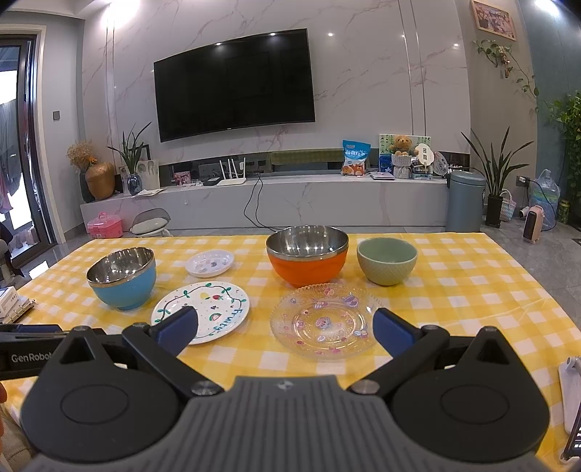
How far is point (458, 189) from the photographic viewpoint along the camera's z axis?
1.30 metres

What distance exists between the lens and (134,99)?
68.54 inches

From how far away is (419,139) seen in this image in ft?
5.18

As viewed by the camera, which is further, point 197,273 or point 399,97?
point 399,97

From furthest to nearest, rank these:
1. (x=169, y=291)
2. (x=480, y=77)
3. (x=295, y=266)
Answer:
(x=480, y=77) → (x=169, y=291) → (x=295, y=266)

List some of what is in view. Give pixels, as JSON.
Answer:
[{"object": "orange bowl", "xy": [307, 254]}, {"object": "glass plate", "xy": [327, 320]}]

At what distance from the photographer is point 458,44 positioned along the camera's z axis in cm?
122.8

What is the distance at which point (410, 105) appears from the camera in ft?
4.96

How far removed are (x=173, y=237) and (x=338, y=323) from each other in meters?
0.48

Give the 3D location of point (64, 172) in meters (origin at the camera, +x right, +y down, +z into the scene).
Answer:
(-2.087, -0.678, 1.859)

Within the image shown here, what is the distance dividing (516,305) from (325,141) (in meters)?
1.63

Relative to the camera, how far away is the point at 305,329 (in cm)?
31.8

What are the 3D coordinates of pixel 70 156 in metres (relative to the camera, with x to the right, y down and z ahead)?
(-1.898, -0.777, 1.751)

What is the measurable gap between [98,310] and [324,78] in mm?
1762

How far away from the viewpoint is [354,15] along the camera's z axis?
4.256ft

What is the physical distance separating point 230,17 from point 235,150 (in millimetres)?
1041

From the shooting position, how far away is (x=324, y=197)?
163.1 centimetres

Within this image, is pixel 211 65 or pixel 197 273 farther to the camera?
pixel 211 65
